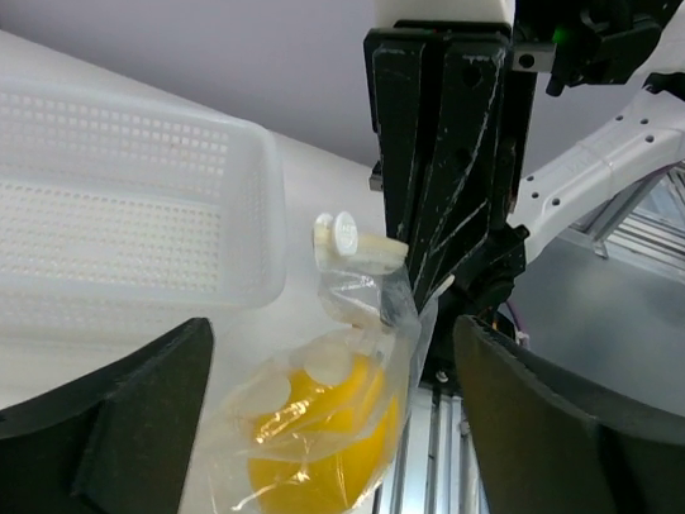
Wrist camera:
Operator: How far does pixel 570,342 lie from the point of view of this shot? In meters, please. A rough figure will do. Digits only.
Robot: 0.61
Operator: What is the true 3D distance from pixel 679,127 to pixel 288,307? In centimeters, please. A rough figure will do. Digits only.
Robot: 40
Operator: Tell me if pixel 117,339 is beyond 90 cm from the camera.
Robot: no
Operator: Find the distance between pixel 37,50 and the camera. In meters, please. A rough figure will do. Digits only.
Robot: 0.72
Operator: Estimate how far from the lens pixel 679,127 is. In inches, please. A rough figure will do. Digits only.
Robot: 17
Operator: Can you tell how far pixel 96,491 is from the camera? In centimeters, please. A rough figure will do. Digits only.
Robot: 8
